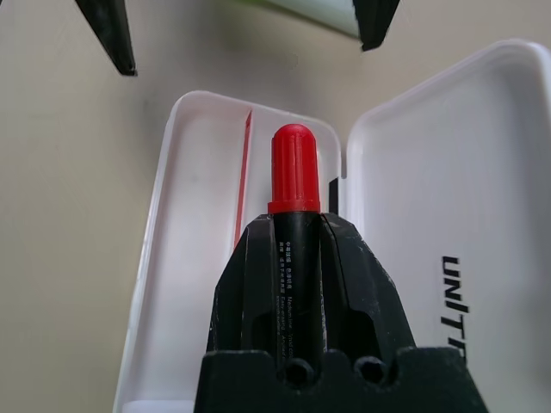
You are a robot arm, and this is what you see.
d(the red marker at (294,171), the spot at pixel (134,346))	9 cm
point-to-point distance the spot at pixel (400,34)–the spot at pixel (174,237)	20 cm
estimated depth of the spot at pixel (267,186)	16 cm
